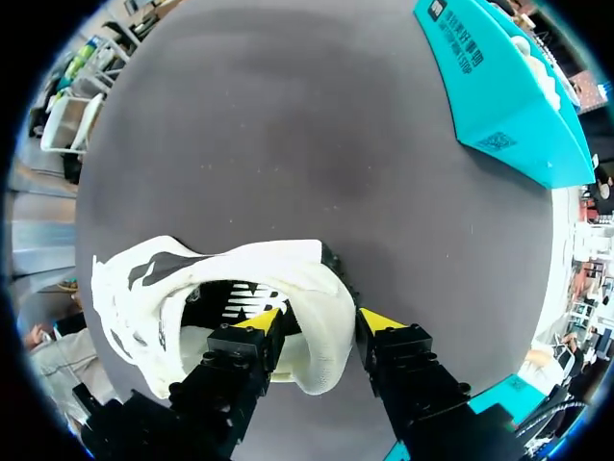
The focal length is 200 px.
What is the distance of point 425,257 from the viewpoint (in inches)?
7.05

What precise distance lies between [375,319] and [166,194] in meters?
0.230

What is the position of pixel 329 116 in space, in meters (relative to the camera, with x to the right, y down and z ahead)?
(0.021, -0.115, 0.182)

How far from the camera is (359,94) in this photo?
18.1cm

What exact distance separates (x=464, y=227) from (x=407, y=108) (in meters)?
0.151

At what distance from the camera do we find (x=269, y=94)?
0.602 feet

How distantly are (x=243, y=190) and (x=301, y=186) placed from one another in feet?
0.180

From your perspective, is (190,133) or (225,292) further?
(190,133)

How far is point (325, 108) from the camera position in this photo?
0.597ft

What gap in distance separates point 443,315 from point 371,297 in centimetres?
9.7

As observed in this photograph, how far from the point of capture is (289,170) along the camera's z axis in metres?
0.182

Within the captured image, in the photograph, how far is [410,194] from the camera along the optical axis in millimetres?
180

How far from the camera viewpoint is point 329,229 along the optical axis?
0.595 feet

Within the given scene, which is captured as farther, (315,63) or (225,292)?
(315,63)

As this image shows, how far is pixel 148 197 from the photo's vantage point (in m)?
0.186

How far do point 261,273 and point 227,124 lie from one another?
0.563 ft

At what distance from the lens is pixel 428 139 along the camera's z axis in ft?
0.589

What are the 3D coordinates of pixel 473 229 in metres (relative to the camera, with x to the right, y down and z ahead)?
(0.192, -0.003, 0.178)

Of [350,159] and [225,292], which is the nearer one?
[225,292]

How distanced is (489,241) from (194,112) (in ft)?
1.293

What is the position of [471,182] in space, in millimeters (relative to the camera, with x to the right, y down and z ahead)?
(193, -60, 178)
